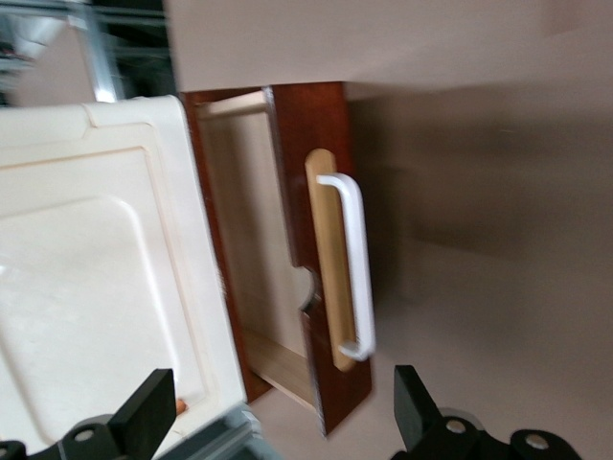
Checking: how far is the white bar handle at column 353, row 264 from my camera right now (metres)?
It's 0.309 m away.
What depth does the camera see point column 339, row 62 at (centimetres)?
Point column 339, row 62 sits about 43.4 cm away.
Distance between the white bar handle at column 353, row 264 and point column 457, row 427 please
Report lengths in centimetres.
Around 20.9 cm.
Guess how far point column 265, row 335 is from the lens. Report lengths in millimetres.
That's 483 mm.
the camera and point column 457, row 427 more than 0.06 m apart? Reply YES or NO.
YES
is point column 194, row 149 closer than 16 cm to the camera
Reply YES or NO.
NO
